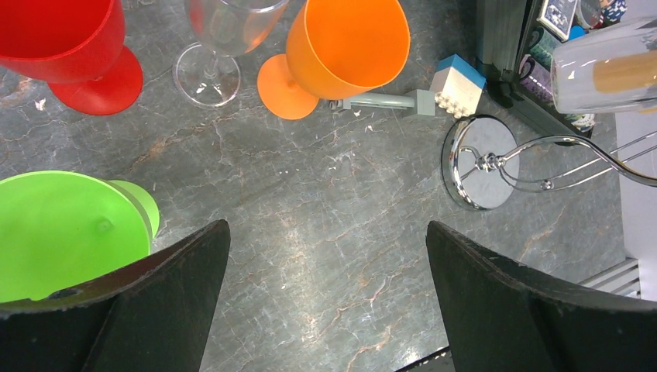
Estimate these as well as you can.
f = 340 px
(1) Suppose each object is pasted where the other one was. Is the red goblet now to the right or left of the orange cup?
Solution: right
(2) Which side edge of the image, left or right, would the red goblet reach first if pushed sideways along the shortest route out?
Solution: left
